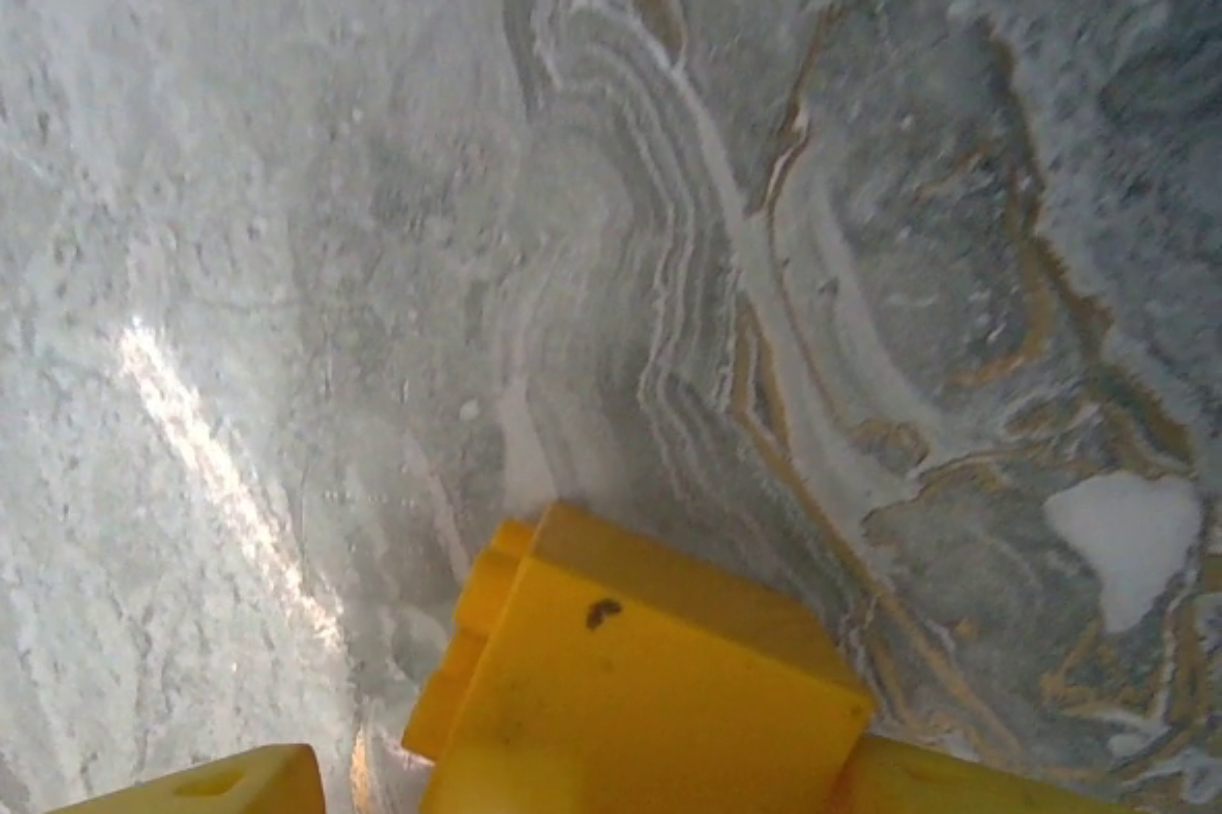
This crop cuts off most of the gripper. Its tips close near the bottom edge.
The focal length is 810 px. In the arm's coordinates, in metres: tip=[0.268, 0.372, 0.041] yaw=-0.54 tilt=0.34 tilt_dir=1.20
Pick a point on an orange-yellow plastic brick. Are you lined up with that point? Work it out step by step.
Orange-yellow plastic brick: pixel (638, 721)
Where the gripper would land: (571, 779)
Offset right in the picture: about 0.009 m
Offset up in the picture: about 0.011 m
Picture right, in the arm's axes = (cos(yaw), sin(yaw)) = (cos(-0.54), sin(-0.54)) = (0.858, -0.514)
Picture up, in the arm's axes = (-sin(yaw), cos(yaw)) = (0.514, 0.858)
Move = offset right * picture right + offset up * picture up = 0.009 * (0.858, -0.514) + 0.011 * (0.514, 0.858) = (0.013, 0.005) m
Goal = tip + move = (0.268, 0.372) + (0.013, 0.005) = (0.281, 0.377) m
Length of the move = sqrt(0.013^2 + 0.005^2) = 0.014 m
Lined up (within 0.02 m)? 0.014 < 0.02, so yes
